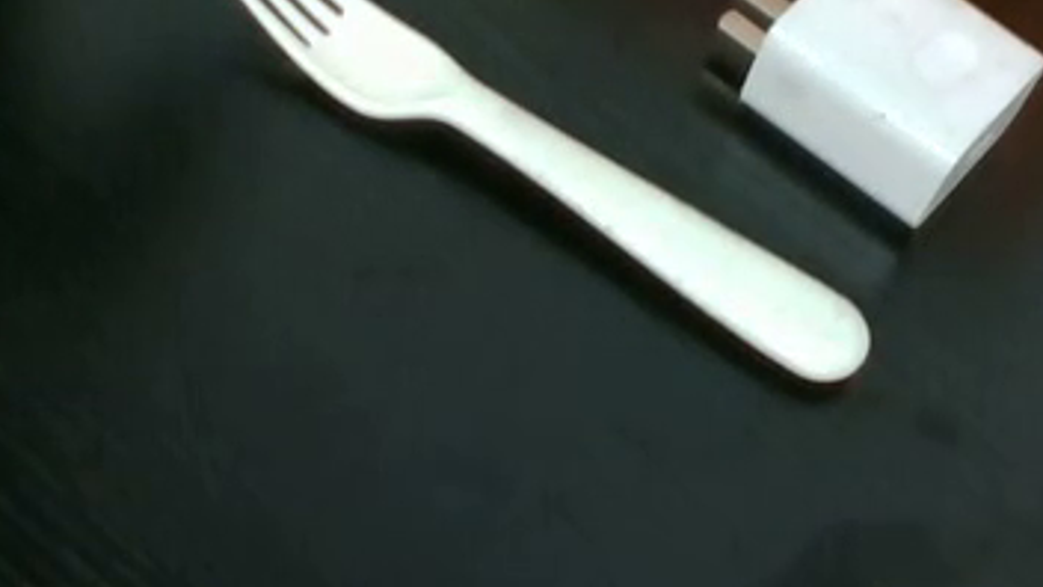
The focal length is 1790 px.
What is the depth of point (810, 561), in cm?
36.5
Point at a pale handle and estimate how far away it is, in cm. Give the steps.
Position in the image: (739, 286)
Opposite edges: (447, 103), (862, 362)
Size in the image = √((862 - 447)² + (362 - 103)²) = 489 px
Physical size ≈ 10.8 cm
Depth = focal length · physical size / size in the image = 1790 · 10.8 / 489 = 39.5 cm
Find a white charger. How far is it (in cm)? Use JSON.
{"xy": [899, 81], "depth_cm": 40.0}
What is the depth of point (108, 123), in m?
0.379
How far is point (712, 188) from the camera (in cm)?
40.8
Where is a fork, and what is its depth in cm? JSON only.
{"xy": [345, 42], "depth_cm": 40.0}
